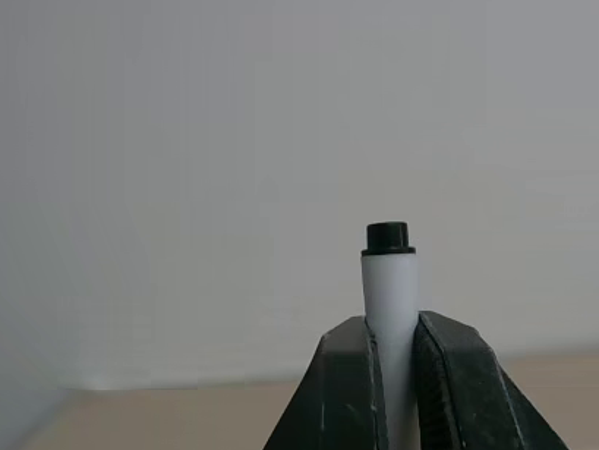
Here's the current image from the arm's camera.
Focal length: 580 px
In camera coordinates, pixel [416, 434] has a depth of 0.088 m.
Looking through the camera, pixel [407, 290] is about 0.092 m away.
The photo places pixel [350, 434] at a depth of 0.063 m.
